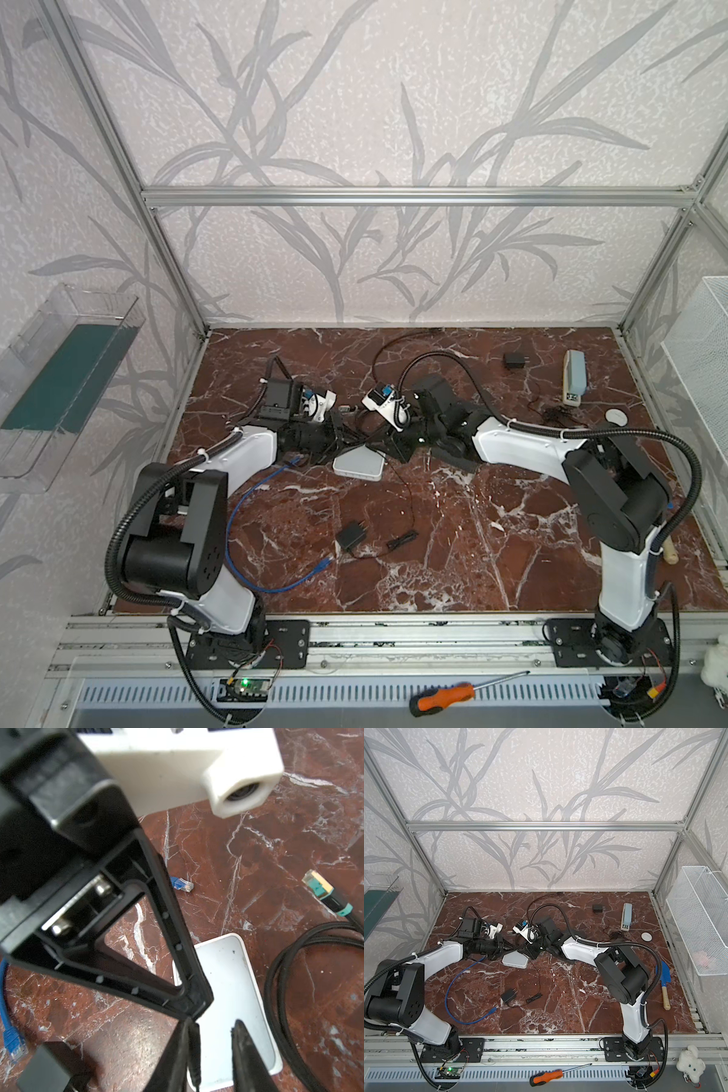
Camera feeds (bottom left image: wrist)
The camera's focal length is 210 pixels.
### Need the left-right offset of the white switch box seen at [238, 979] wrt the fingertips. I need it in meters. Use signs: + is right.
0.028

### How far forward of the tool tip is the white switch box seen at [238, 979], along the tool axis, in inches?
2.7

